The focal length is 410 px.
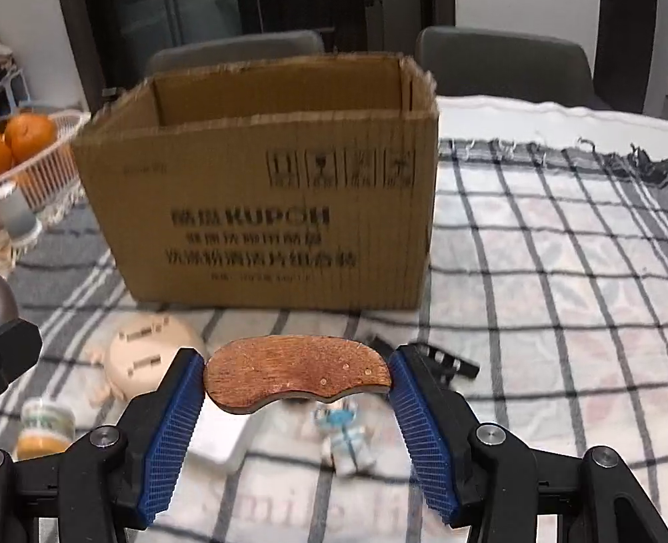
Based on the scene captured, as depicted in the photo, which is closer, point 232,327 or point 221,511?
point 221,511

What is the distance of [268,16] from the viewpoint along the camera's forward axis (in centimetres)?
296.5

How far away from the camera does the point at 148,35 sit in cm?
141.5

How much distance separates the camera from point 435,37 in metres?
0.66

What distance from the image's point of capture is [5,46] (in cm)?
124.4

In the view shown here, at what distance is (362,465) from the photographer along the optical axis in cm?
20.7

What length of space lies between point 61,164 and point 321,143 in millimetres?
463

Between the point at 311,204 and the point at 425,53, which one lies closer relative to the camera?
the point at 311,204

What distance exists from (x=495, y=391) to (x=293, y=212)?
6.78 inches

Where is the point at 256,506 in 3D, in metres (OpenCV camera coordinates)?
(-0.040, 0.132, 0.200)

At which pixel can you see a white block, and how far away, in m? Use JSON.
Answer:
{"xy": [219, 435], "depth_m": 0.212}

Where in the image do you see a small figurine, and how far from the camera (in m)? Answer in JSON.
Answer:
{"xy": [343, 435], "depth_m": 0.214}

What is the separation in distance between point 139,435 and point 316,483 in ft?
0.53

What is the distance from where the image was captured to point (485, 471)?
7.2 cm

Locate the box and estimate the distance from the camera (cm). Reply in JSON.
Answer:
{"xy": [263, 205], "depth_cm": 23.5}

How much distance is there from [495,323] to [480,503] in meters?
0.24

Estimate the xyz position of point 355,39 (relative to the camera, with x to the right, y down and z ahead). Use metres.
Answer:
(0.212, -1.919, 3.039)

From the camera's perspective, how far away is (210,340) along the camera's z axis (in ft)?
0.95

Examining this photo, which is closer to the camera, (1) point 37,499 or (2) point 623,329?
(1) point 37,499

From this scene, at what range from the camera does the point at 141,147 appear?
0.21 meters
